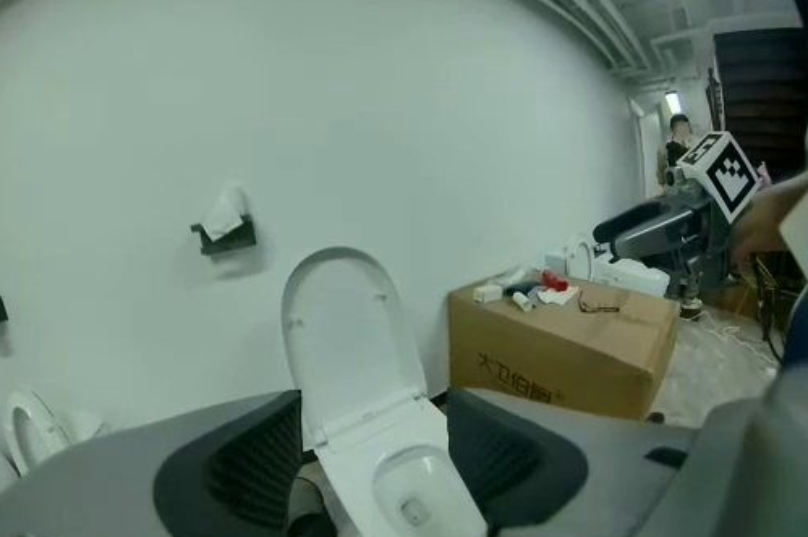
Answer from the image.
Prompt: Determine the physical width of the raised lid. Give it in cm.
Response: 36.9 centimeters

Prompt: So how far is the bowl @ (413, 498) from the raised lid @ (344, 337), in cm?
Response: 61.0 centimeters

